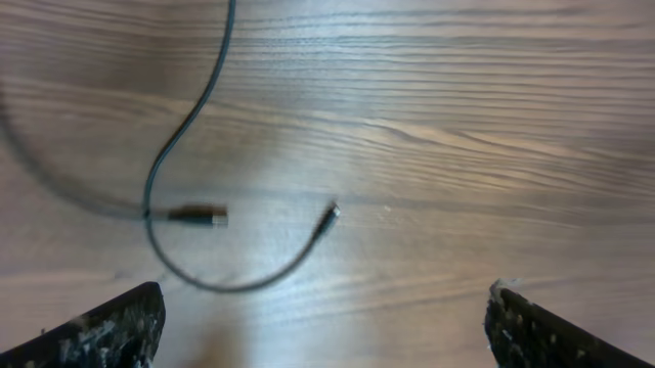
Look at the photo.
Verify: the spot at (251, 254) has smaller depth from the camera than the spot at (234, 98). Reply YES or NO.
NO
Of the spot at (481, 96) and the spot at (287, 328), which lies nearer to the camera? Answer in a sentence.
For the spot at (481, 96) versus the spot at (287, 328), closer to the camera is the spot at (481, 96).
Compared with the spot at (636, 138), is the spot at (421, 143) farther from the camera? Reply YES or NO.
NO
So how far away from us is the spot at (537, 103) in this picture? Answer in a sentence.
The spot at (537, 103) lies at roughly 12.3 inches from the camera.
